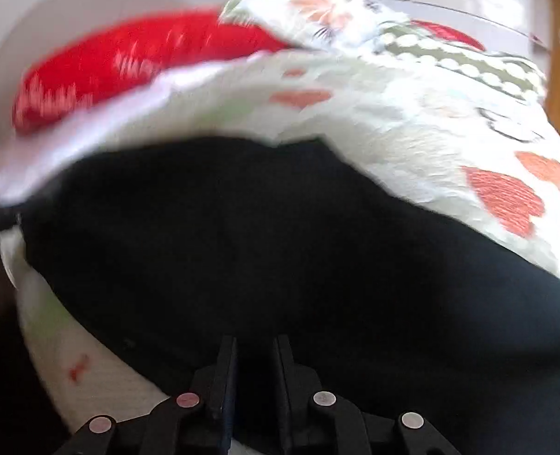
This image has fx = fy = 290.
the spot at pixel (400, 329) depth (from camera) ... 11.9 cm
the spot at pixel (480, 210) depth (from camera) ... 17.4 cm
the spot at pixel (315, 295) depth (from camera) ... 13.7 cm
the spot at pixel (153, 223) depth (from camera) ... 18.5 cm
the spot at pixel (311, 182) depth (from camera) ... 19.6 cm
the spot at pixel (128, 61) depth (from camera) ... 63.3 cm
